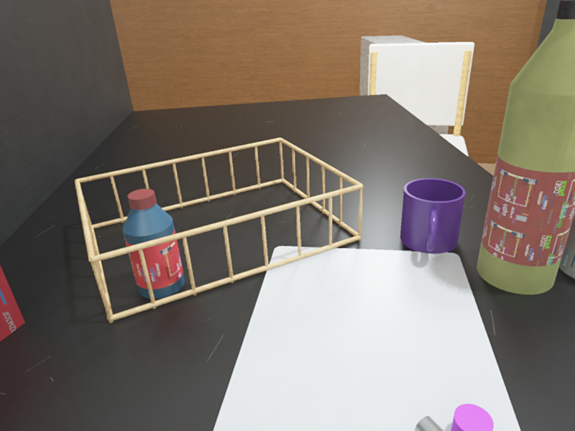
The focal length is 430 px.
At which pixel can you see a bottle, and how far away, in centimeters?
[157, 256], 51.4 centimeters

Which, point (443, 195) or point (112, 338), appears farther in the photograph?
point (443, 195)

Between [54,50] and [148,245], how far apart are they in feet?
2.17

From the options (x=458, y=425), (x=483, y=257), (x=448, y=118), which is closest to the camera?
(x=458, y=425)

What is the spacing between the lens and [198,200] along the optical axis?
77.4cm

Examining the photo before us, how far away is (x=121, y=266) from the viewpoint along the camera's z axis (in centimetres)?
60.9

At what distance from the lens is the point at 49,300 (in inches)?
21.54

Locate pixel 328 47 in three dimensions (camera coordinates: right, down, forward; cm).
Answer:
(26.5, -107.4, 276.9)

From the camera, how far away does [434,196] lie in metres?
0.64

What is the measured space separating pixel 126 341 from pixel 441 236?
41.4 centimetres

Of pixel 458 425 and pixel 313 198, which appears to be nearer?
pixel 458 425

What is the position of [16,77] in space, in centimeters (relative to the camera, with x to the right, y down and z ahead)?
(-47.6, -24.3, 75.9)

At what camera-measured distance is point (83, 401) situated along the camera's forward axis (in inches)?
16.01

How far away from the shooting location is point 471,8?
246.5 centimetres

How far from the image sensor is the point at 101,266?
0.60 meters

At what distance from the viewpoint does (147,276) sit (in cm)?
50.2

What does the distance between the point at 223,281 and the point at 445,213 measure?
0.989 feet

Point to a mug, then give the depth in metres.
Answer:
[432,212], 0.555 metres

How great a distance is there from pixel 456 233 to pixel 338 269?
0.17 meters
